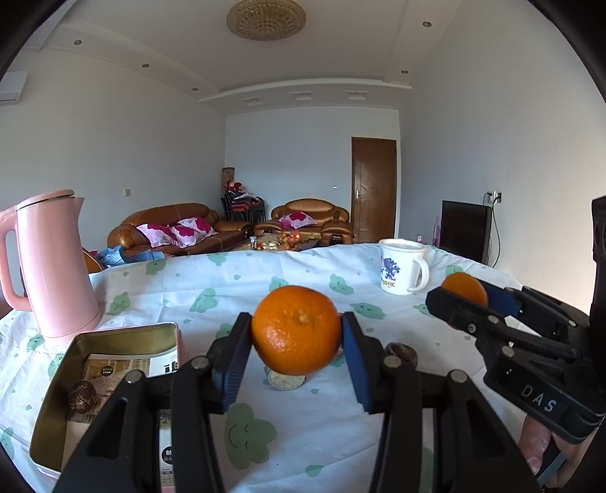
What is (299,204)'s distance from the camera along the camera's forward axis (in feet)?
13.002

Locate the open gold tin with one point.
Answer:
(52,402)

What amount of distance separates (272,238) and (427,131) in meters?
2.484

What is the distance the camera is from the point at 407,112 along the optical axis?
2.987 meters

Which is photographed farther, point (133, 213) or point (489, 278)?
point (133, 213)

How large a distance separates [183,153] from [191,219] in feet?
4.148

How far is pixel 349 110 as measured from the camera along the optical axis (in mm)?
3743

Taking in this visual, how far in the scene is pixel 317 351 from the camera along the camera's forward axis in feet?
0.317

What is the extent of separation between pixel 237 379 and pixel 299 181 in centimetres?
445.7

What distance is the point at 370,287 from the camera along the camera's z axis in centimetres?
46.3

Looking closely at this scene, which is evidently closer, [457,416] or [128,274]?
[457,416]

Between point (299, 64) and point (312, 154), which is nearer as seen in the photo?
point (299, 64)

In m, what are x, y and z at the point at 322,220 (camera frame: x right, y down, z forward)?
(0.424, -0.648, 3.777)

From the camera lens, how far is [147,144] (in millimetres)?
2390

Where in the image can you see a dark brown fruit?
(80,396)

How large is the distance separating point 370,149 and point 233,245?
3067mm

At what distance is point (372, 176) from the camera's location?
401.1 centimetres

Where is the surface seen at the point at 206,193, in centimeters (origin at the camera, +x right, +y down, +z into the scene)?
(-165.9, -121.6, 391.2)

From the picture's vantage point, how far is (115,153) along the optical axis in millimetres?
1904
